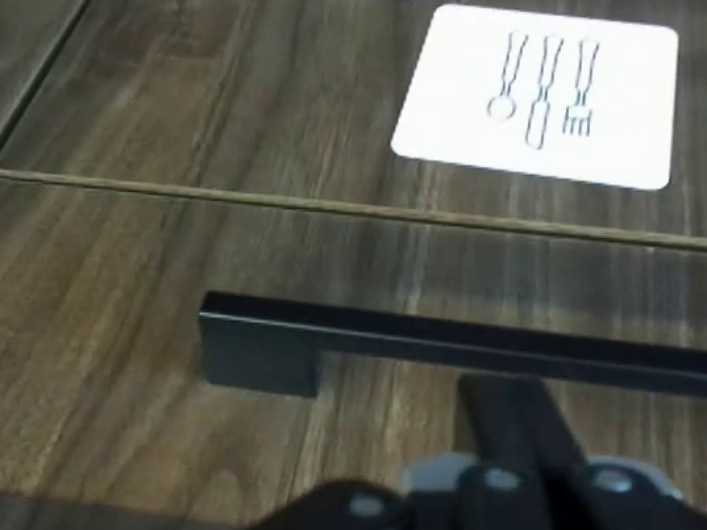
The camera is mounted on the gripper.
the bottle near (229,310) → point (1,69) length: not found
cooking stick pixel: cooking stick not found
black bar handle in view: true
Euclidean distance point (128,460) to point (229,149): 5.5 inches
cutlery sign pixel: (541,99)
